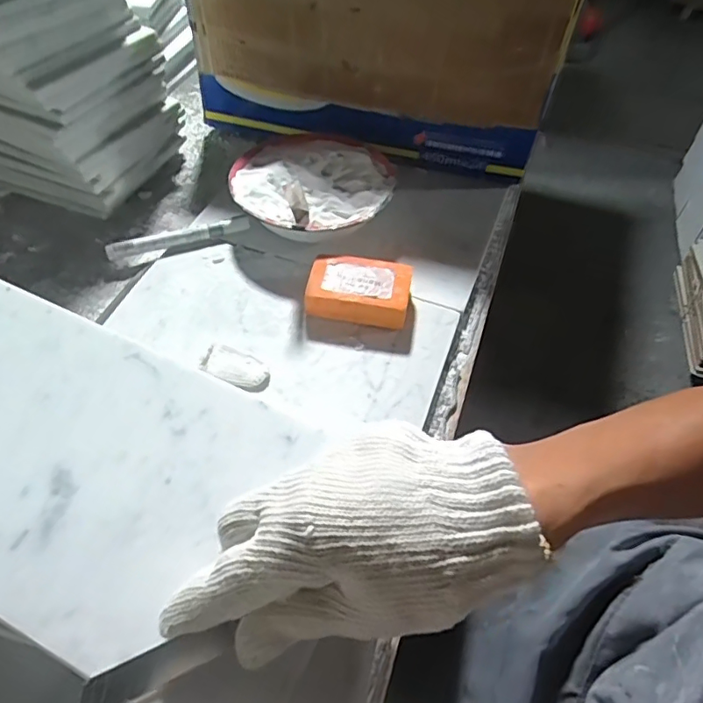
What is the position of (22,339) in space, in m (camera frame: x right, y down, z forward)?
(-0.203, -0.007, 0.335)

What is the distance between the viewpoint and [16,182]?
635 millimetres

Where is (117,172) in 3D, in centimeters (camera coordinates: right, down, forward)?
(-24.9, -19.1, 58.0)

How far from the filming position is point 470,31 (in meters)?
0.547

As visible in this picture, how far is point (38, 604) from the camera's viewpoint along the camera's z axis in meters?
0.243

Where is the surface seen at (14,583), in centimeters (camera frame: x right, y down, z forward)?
(-15.4, 10.6, 24.8)

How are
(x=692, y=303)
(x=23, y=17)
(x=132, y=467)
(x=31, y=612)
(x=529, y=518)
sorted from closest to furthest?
(x=529, y=518) < (x=31, y=612) < (x=132, y=467) < (x=23, y=17) < (x=692, y=303)

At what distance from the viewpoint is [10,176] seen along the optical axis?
0.629 meters

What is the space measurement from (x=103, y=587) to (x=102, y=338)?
0.498ft

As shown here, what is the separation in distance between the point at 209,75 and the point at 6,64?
0.260 metres

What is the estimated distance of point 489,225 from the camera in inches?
24.08

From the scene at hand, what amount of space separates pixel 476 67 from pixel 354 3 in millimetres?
140

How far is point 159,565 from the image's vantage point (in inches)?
10.07

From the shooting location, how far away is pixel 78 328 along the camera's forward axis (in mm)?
341

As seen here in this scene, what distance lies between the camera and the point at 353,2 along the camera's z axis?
0.548 metres

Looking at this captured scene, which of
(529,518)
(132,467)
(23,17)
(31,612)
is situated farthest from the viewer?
(23,17)

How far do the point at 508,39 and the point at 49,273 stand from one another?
515 millimetres

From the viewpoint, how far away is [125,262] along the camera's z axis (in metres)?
0.561

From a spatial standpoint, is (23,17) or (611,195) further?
(611,195)

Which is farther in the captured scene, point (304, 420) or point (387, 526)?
point (304, 420)

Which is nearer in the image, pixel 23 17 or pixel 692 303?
pixel 23 17

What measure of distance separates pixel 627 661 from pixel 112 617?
1.124 ft

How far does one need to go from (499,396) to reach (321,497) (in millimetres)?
1505
